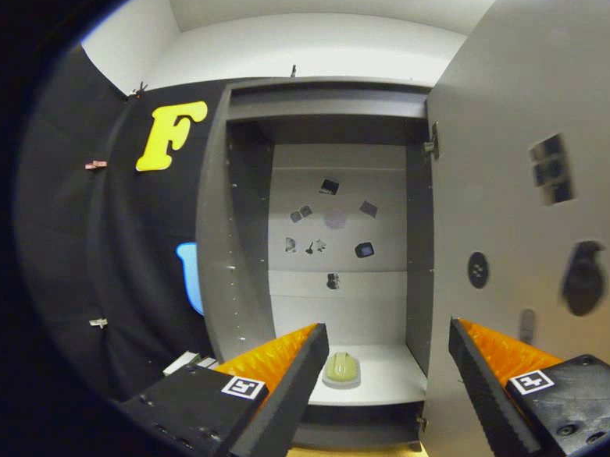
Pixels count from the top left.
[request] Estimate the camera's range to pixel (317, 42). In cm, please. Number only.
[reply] 97.9
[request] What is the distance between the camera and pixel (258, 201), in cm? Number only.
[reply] 58.5
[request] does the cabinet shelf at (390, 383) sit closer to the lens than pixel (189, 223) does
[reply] Yes.
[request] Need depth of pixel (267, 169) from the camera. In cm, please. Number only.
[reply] 62.4
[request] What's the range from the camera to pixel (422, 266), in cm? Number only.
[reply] 45.9
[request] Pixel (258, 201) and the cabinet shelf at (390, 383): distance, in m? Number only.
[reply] 0.522
